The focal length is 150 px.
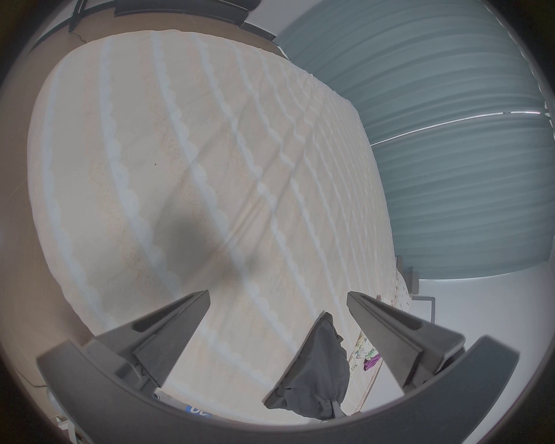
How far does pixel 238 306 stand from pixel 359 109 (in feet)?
5.358

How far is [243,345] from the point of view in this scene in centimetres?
15.8

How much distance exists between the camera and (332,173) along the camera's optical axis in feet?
1.201

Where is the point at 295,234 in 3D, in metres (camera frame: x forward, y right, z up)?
(0.244, 0.031, -0.020)

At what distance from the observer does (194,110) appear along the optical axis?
14.5 cm

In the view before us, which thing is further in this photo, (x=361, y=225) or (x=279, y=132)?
(x=361, y=225)

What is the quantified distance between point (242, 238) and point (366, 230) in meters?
0.519

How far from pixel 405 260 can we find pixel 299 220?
6.601ft

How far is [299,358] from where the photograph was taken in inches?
8.17

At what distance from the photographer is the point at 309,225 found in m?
0.272

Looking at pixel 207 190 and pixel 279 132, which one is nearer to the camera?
pixel 207 190

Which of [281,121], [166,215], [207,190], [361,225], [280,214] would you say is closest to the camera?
[166,215]

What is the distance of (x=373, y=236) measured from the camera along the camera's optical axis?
59.8cm

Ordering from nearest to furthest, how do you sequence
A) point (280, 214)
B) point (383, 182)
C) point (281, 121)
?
point (280, 214), point (281, 121), point (383, 182)

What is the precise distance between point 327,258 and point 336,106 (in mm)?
655

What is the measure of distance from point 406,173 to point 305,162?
4.657ft

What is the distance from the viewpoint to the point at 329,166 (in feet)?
1.195

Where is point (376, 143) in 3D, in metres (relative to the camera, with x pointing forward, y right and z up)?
(1.122, 0.911, 0.719)

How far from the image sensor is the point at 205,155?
0.154 metres

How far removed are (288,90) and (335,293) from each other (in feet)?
1.649

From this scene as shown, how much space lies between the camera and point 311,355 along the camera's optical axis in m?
0.208

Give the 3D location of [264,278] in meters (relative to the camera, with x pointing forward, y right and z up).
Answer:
(0.194, -0.016, -0.076)

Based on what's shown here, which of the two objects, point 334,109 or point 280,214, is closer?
point 280,214
